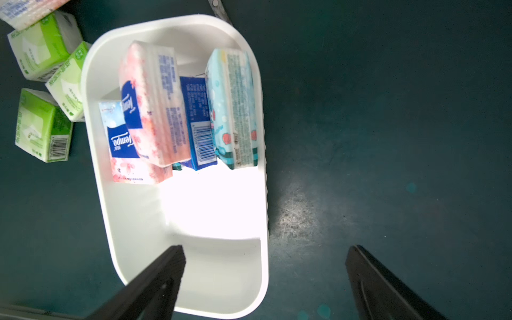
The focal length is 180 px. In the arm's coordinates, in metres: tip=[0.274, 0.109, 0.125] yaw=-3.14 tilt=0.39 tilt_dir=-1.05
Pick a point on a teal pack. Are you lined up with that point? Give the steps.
Teal pack: at (230, 88)
Spot straight below the gripper: (284, 190)
Error right in the picture ≈ -0.032 m
Error up in the picture ≈ 0.089 m
Picture right, in the arm's axes = (cos(yaw), sin(yaw)) = (cos(-3.14), sin(-3.14)) = (-1.000, -0.002)
Picture up, in the arm's axes = (-sin(yaw), cos(yaw)) = (0.002, -1.000)
Move = error right × picture right + error up × picture up = -0.032 × (-1.000, -0.002) + 0.089 × (0.002, -1.000) = (0.032, -0.089) m
Goal = tip + move = (0.274, 0.109) + (0.032, -0.089) = (0.306, 0.020) m
Length of the move = √(0.032² + (-0.089)²) = 0.095 m
Lined up (within 0.02 m)? 0.095 ≥ 0.02, so no
